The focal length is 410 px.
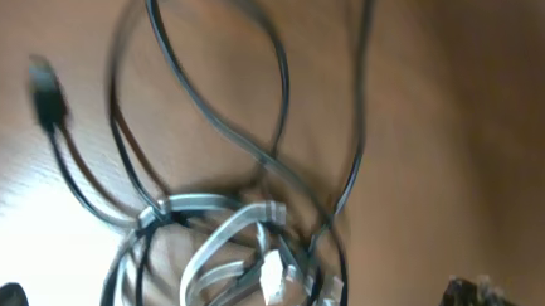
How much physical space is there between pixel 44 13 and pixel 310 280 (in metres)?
0.254

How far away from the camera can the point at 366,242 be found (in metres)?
0.310

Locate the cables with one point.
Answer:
(230,292)

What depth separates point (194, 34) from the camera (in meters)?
0.265

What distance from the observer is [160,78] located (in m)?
0.263

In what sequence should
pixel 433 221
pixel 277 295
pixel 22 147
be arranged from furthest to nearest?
pixel 433 221
pixel 277 295
pixel 22 147

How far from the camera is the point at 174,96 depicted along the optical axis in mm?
266

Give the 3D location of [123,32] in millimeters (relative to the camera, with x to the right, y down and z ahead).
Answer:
(-94, -77, 255)

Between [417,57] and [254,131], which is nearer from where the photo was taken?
[254,131]

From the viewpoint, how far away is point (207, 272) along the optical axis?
0.284 meters

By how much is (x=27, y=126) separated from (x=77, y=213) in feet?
0.212

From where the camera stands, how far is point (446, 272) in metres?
0.328

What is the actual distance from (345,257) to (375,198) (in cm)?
4.9

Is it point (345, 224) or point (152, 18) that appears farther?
point (345, 224)

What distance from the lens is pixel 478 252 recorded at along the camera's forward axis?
0.333 metres

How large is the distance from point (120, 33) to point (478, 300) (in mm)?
242

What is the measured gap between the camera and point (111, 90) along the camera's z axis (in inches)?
10.09

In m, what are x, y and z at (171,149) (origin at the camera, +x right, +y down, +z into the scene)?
(-0.068, -0.002, 0.269)
